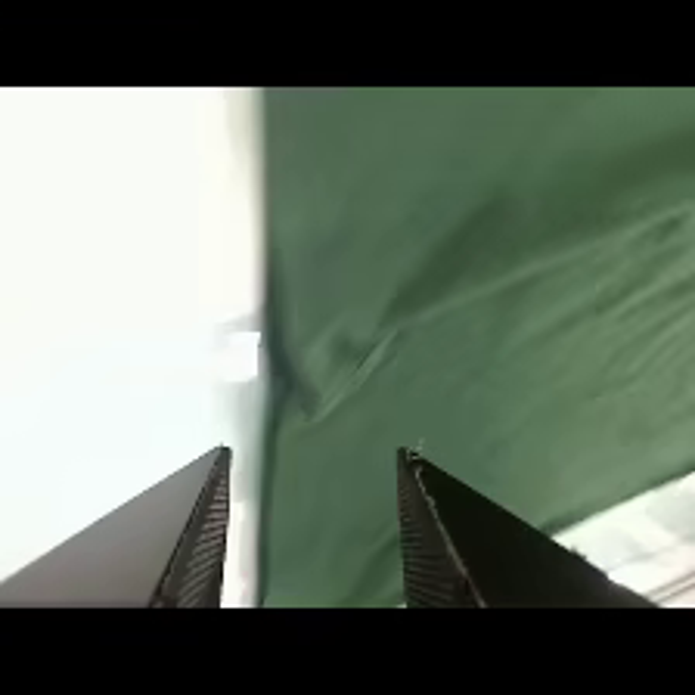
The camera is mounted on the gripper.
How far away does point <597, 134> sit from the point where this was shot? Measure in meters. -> 0.267 meters
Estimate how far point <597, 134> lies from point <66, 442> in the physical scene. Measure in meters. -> 0.210 meters
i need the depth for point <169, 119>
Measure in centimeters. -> 18.9 centimeters
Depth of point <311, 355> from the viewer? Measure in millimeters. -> 261 millimeters
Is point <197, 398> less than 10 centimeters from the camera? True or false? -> false
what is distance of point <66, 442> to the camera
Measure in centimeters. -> 23.2 centimeters
